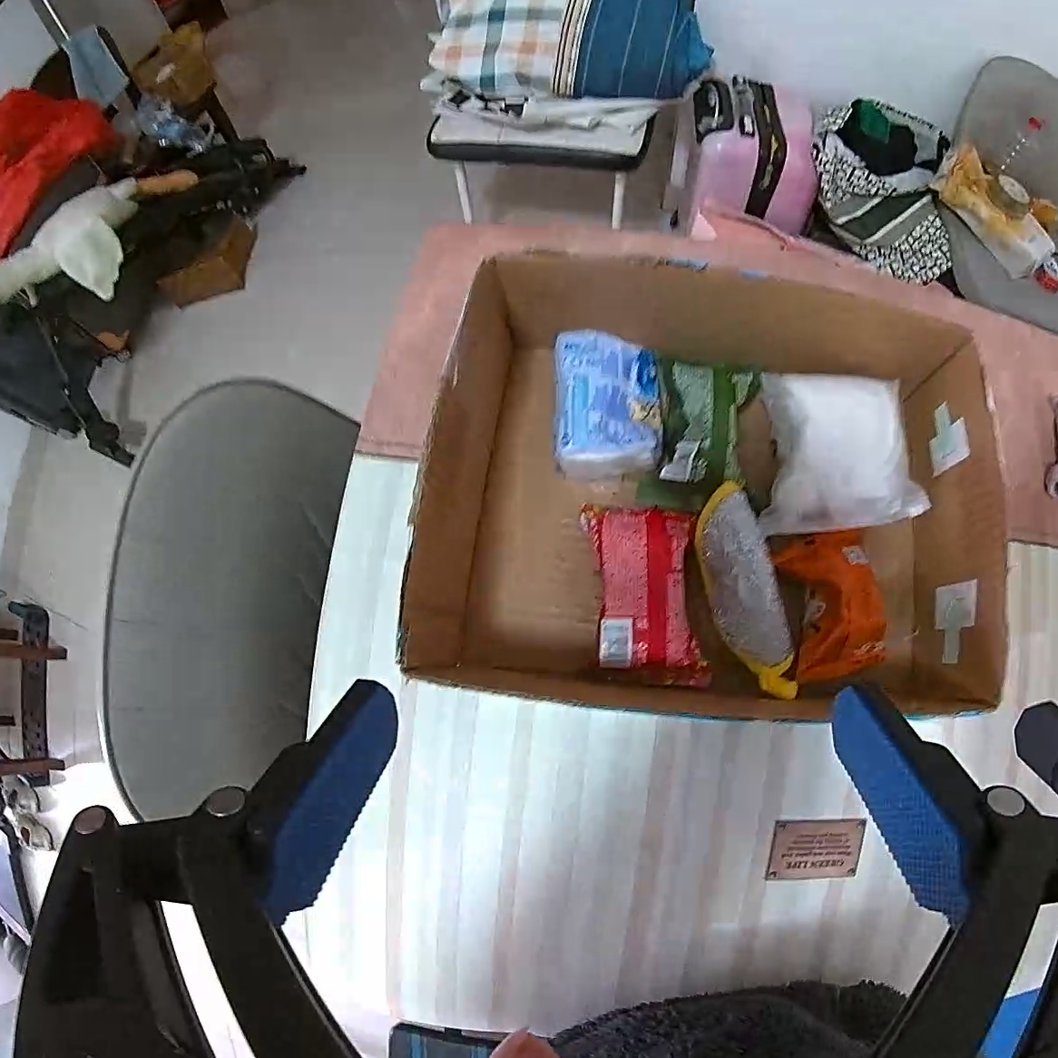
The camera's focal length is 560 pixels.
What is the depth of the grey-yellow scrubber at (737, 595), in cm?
35.4
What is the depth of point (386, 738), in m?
0.107
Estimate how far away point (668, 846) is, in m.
0.344
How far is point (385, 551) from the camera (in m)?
0.387
